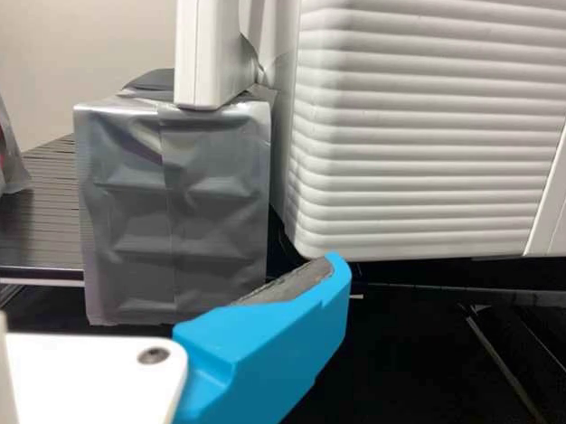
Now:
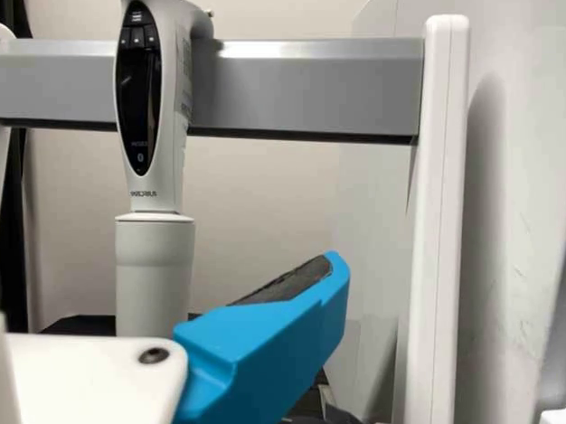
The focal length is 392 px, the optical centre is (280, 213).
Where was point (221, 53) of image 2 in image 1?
out of view
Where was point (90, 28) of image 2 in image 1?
out of view
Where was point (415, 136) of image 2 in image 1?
out of view
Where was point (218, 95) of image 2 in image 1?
out of view
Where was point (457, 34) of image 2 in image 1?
out of view
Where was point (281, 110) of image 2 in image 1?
out of view
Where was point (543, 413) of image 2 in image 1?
out of view
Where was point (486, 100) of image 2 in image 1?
out of view
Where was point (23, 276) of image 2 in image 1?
out of view
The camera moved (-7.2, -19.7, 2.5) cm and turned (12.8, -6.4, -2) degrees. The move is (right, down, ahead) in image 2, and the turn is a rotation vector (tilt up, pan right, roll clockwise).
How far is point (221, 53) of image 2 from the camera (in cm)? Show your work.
Same point in image 1: out of view, so can't triangulate
Depth by eye ~ 21.3 cm
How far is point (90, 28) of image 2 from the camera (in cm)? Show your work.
Same point in image 1: out of view, so can't triangulate
Depth by eye ~ 87.8 cm
